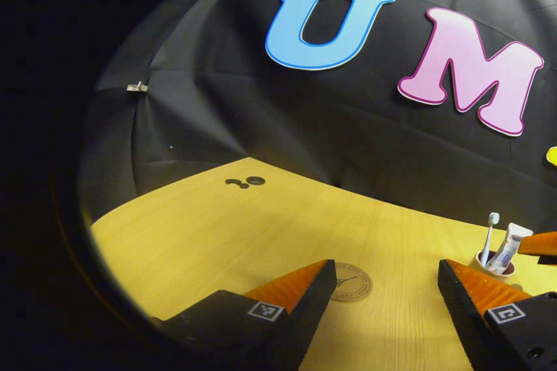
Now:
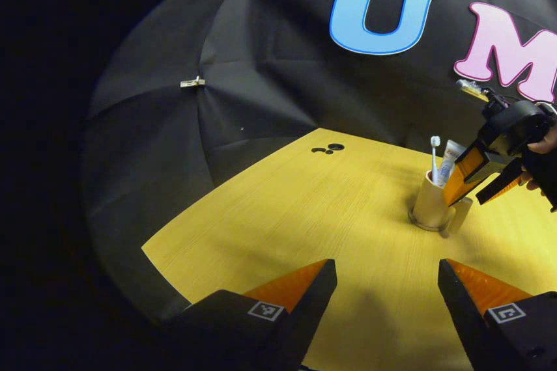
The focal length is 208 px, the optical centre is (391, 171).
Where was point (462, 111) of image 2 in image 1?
[407, 146]
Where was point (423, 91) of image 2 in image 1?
[360, 116]
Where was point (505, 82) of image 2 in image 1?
[463, 106]
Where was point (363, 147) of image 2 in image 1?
[289, 184]
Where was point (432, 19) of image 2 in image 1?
[379, 27]
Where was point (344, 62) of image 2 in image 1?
[277, 79]
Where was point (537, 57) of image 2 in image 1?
[504, 75]
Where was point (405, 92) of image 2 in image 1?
[338, 117]
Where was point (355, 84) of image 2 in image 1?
[284, 106]
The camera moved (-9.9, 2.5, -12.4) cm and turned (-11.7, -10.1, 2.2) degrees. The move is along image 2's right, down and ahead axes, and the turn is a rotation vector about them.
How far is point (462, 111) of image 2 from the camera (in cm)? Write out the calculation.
In image 1: (407, 146)
Lens distortion: too large to triangulate
Depth by eye ≈ 60.9 cm
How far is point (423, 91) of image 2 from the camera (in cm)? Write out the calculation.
In image 1: (360, 116)
Lens distortion: too large to triangulate
Depth by eye ≈ 59.0 cm
